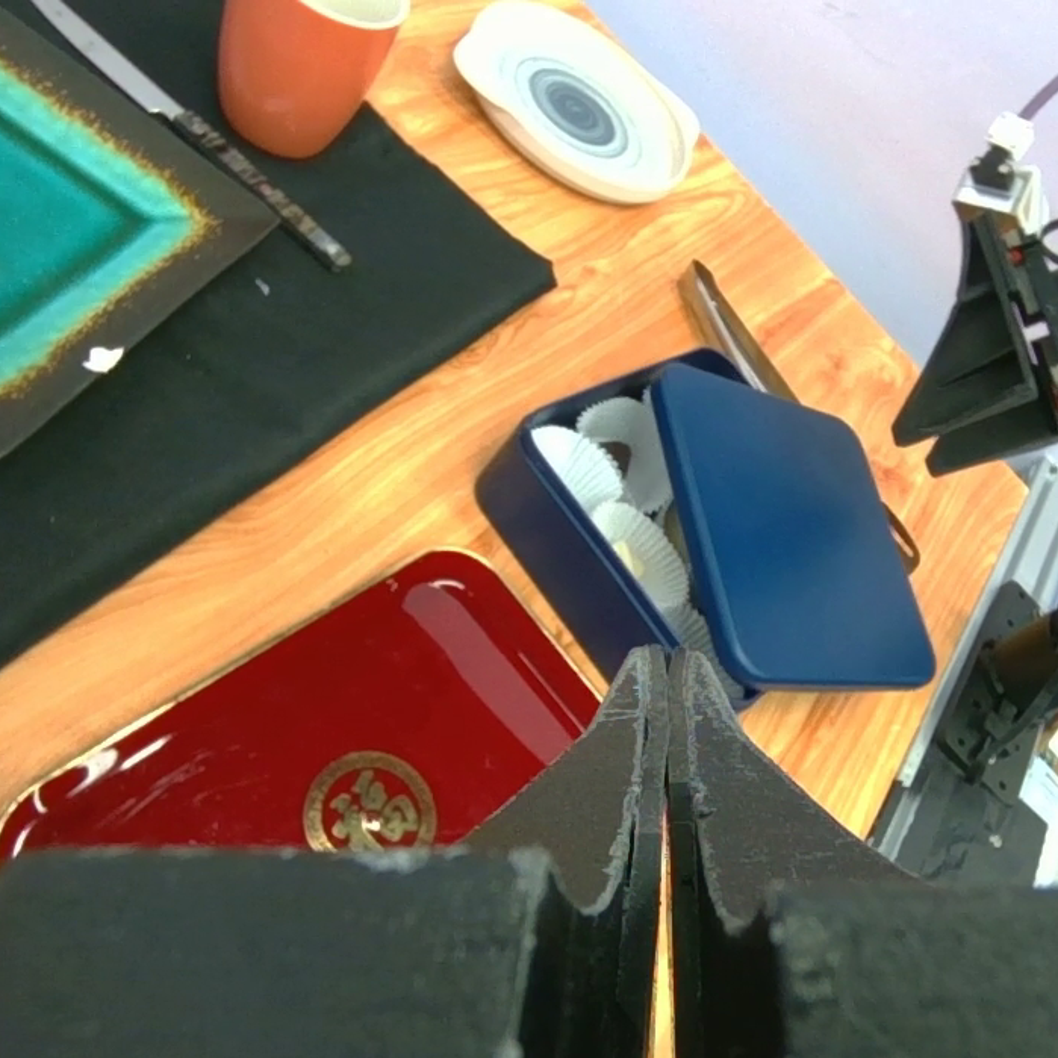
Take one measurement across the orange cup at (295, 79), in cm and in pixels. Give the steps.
Real span ≈ 8.1 cm
Endpoints: (218, 79), (373, 79)
Span in pixels = 373 - 218 = 155 px
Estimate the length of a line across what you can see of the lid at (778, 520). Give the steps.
Real span ≈ 18.7 cm
Endpoints: (729, 378), (836, 687)
Span in pixels = sqrt((836 - 729)^2 + (687 - 378)^2) = 327 px
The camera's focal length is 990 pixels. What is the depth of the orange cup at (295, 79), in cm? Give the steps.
Depth = focal length * real span / span in pixels = 990 * 8.1 / 155 = 51.7 cm
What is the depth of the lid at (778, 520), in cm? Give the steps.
Depth = focal length * real span / span in pixels = 990 * 18.7 / 327 = 56.6 cm
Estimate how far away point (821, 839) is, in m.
0.079
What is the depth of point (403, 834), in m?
0.410
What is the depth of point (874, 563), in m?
0.597
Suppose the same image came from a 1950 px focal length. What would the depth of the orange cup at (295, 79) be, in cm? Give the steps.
Depth = focal length * real span / span in pixels = 1950 * 8.1 / 155 = 101.9 cm
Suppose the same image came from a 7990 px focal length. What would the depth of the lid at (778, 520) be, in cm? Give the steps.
Depth = focal length * real span / span in pixels = 7990 * 18.7 / 327 = 456.9 cm
